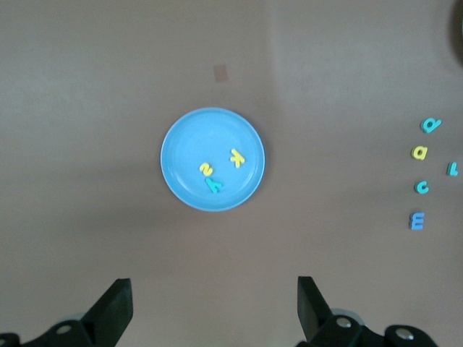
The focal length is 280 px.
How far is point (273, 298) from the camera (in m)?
0.63
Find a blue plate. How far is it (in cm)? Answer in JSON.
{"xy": [213, 155], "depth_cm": 54.8}
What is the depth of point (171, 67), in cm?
51.8
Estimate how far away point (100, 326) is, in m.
0.12
